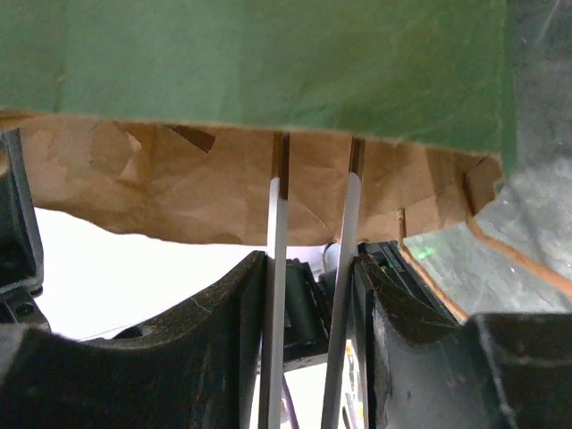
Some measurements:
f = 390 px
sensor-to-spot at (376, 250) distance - 35.9 centimeters
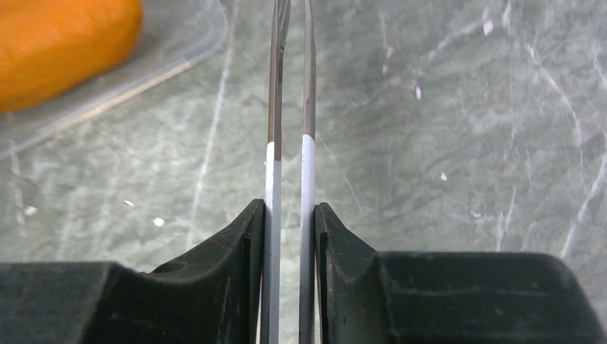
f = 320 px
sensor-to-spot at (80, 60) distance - 23.2 centimeters
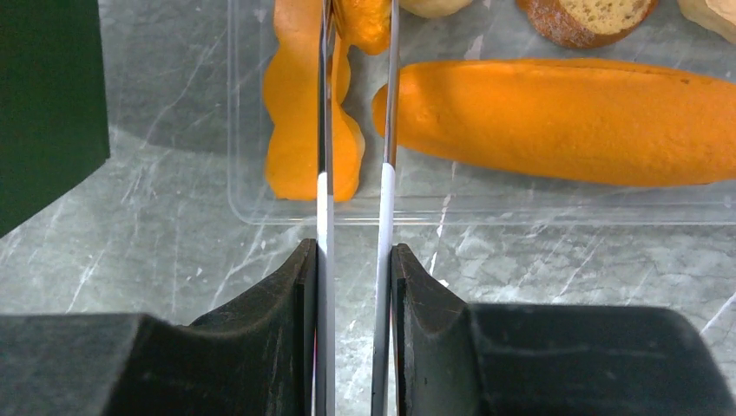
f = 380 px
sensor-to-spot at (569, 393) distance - 2.9 centimeters
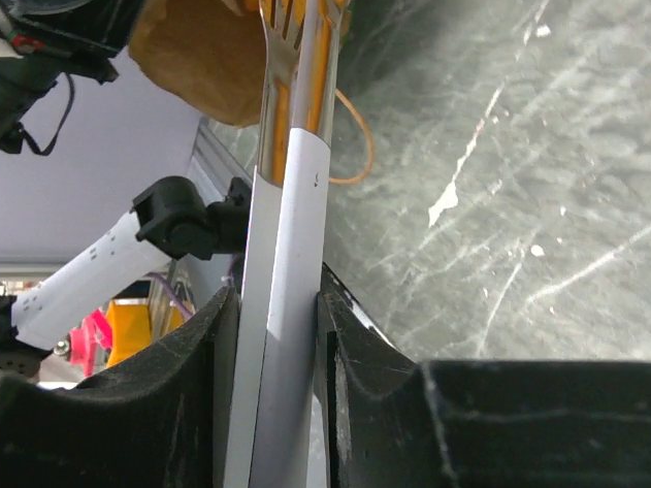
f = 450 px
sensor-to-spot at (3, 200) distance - 67.0 centimeters
